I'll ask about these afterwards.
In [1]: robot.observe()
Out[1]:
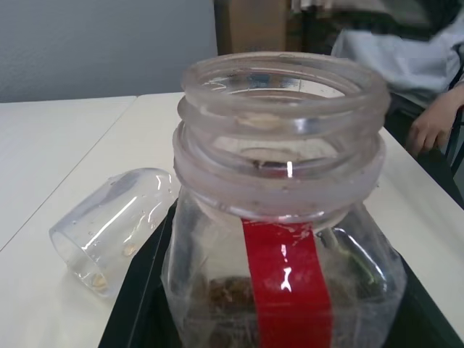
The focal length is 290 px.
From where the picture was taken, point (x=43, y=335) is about 7.2 inches away.
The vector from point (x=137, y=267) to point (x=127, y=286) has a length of 0.2 inches.
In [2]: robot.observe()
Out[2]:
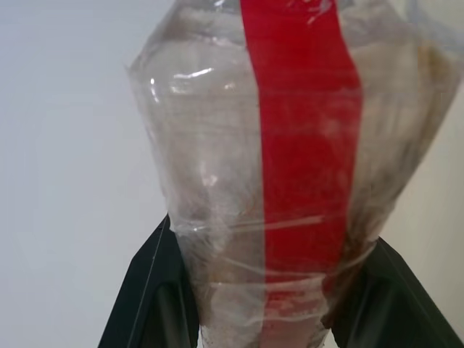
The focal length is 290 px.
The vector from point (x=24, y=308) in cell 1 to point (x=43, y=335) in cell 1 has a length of 1.2 inches.
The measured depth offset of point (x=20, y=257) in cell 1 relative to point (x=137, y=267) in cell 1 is 6.6 inches.
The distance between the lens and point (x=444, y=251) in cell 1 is 8.9 inches.
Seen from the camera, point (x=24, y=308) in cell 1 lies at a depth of 7.8 inches.
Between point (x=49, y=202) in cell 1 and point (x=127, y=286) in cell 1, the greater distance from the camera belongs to point (x=49, y=202) in cell 1.
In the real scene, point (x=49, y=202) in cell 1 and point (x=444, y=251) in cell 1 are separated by 14.6 inches, point to point.
